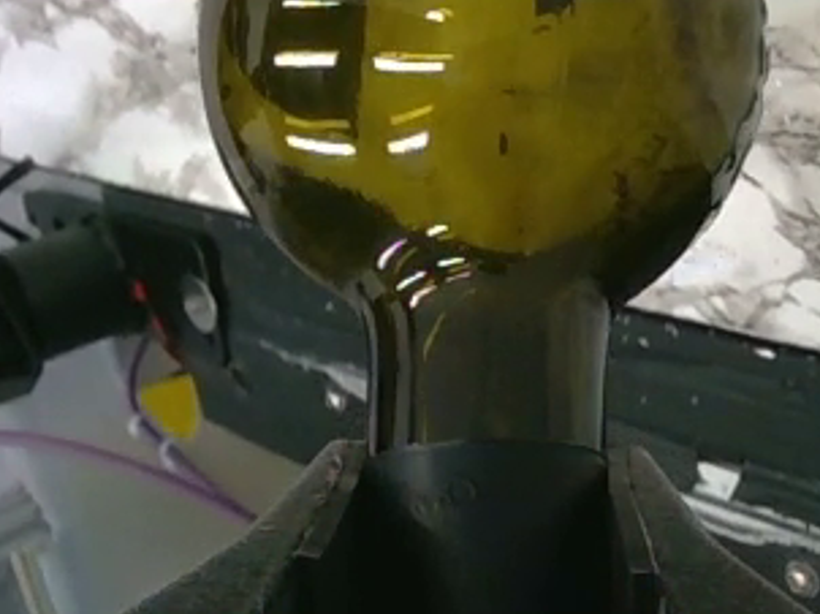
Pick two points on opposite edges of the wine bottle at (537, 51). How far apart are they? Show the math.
Real span ~ 6.6 cm
Opposite edges: (202, 51), (761, 51)
Apparent span = 761 - 202 = 559 px
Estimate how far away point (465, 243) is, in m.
0.129
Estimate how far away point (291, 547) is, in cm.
10.3
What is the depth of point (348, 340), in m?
0.516
